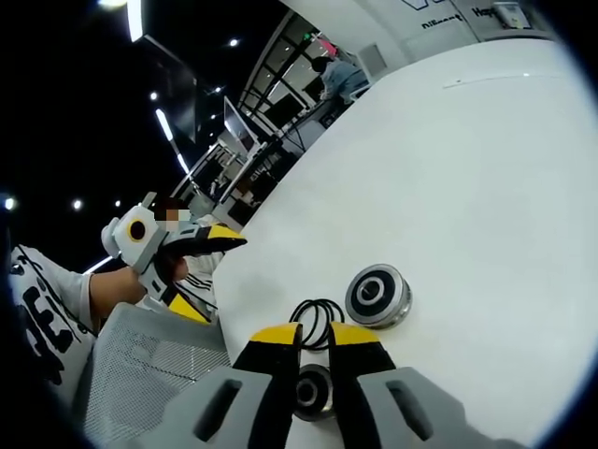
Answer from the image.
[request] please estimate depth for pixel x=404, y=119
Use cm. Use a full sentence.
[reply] Relative to the camera, pixel x=404, y=119 sits at a depth of 27.9 cm.
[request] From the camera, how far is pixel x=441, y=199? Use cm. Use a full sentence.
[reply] The distance between the lens and pixel x=441, y=199 is 13.6 cm.
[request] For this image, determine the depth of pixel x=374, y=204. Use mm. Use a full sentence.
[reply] The z-distance from the camera to pixel x=374, y=204 is 200 mm.
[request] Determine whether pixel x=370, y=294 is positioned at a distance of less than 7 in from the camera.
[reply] yes
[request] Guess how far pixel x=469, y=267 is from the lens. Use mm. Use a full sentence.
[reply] The estimated depth of pixel x=469, y=267 from the camera is 89 mm.
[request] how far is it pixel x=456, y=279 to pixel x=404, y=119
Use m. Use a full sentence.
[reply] The Euclidean distance from pixel x=456, y=279 to pixel x=404, y=119 measures 0.301 m.
